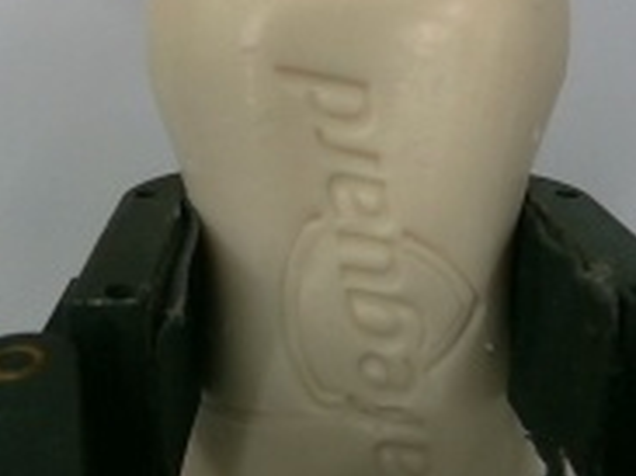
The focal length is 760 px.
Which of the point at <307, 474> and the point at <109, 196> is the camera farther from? point at <109, 196>
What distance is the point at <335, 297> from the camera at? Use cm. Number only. 8.3
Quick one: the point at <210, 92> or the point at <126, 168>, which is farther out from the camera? point at <126, 168>
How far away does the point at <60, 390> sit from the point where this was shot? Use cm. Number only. 6.5
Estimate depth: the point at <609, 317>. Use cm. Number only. 7.2
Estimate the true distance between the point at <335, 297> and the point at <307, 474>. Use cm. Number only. 2.1
